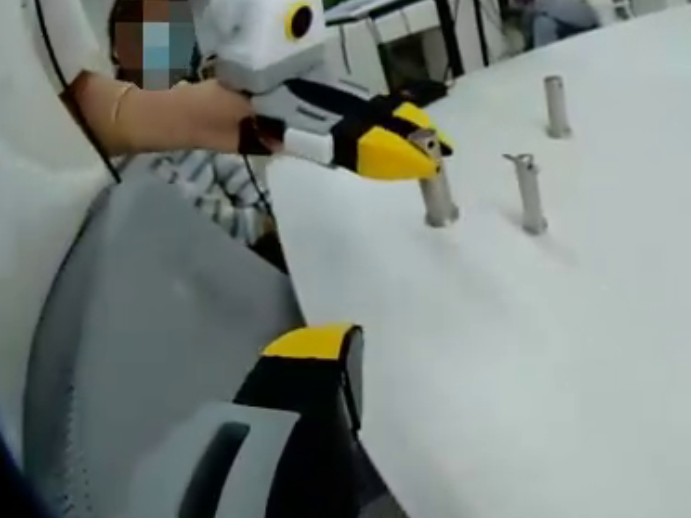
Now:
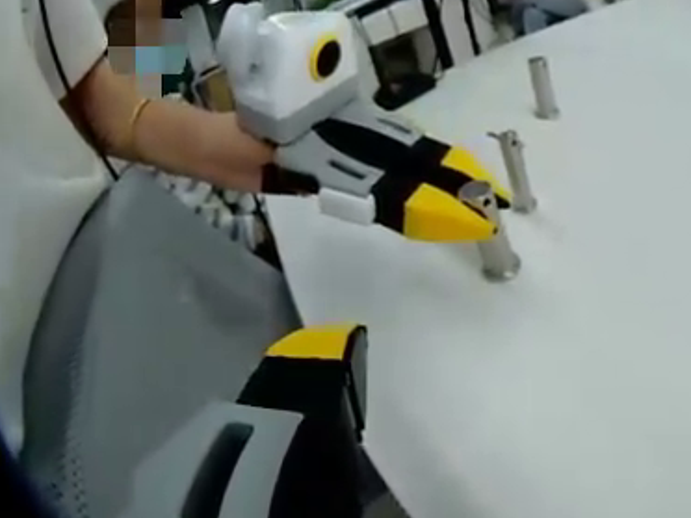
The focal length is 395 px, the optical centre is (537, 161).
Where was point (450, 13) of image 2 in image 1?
[463, 19]
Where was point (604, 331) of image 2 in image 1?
[608, 354]
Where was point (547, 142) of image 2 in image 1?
[558, 162]
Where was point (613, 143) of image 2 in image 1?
[623, 166]
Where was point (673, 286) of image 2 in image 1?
[676, 314]
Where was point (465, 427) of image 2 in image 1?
[470, 441]
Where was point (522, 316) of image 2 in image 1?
[529, 336]
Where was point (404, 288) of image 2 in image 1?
[411, 300]
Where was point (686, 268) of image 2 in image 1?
[689, 297]
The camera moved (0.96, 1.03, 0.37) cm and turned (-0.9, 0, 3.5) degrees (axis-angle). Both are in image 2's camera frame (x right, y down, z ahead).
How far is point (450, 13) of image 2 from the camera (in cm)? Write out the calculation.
Same point in image 1: (463, 19)
Lens distortion: too large to triangulate
Depth by eye ≈ 209.9 cm
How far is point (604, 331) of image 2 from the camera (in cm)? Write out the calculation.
Same point in image 1: (608, 354)
Lens distortion: too large to triangulate
Depth by eye ≈ 19.3 cm
